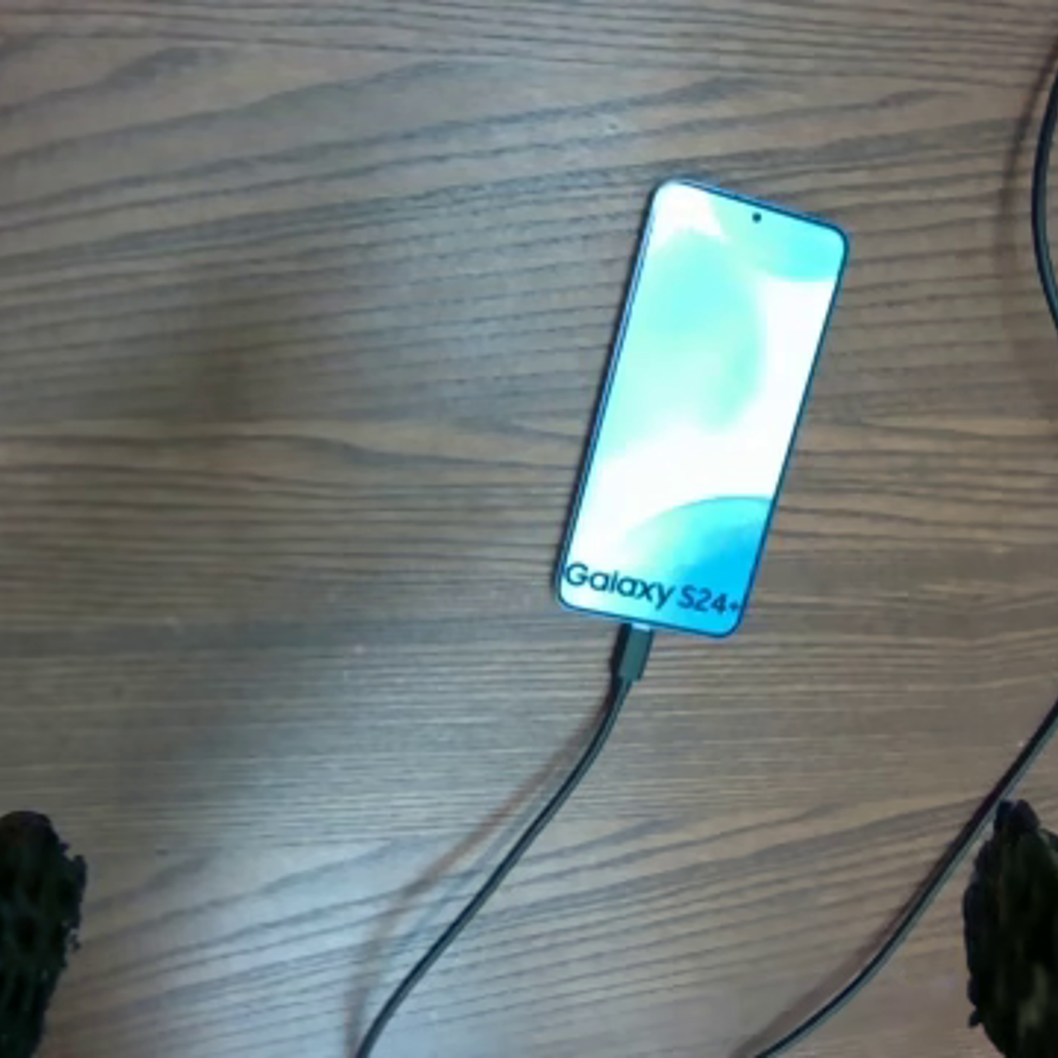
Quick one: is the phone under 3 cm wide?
no
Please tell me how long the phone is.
15.8 cm
